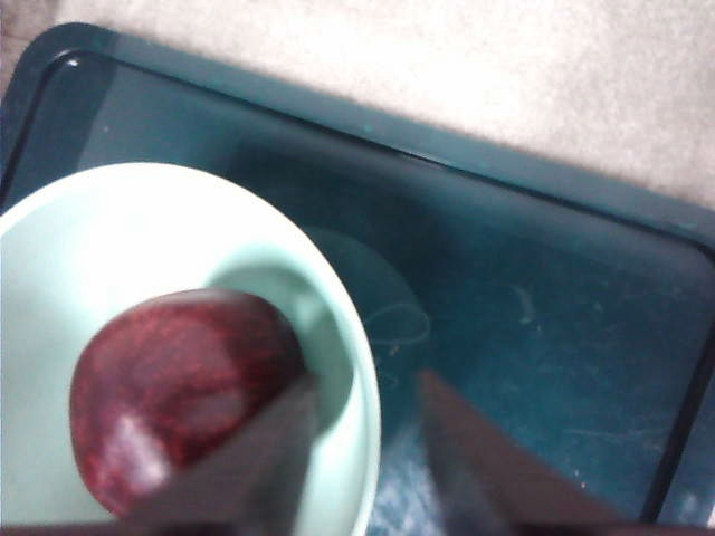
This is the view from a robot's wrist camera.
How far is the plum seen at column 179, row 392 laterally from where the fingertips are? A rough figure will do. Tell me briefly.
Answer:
0.04m left, more or less.
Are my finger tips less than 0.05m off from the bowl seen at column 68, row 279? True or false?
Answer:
false
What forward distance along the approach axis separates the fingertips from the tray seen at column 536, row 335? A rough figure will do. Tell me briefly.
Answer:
0.03m in the pointing direction.
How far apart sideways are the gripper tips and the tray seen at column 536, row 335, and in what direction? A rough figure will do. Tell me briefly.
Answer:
0.05m right, more or less.
